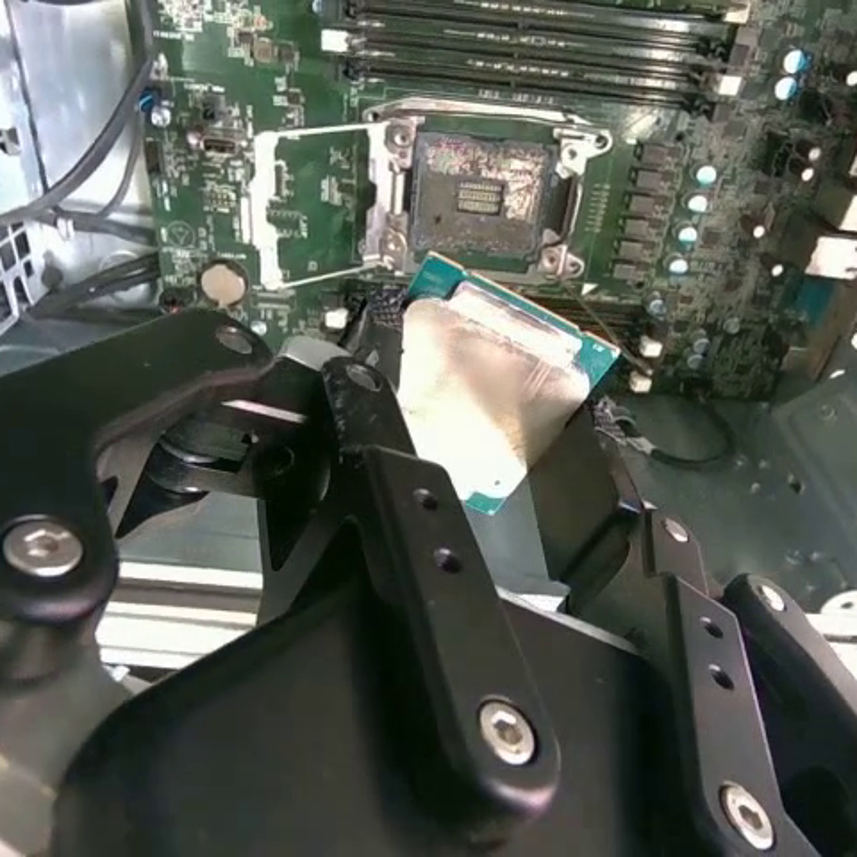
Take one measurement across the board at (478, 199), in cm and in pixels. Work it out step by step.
Real size: about 28.3 cm
Opposite edges: (156, 199), (811, 199)
Size in pixels = 811 - 156 = 655 px
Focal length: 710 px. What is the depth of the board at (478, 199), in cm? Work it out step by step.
Distance = focal length * real size / size in pixels = 710 * 28.3 / 655 = 30.7 cm
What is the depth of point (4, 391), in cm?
7.4
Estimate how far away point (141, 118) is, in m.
0.289
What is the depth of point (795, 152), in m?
0.288
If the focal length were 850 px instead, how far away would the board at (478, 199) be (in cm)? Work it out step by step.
Distance = focal length * real size / size in pixels = 850 * 28.3 / 655 = 36.7 cm
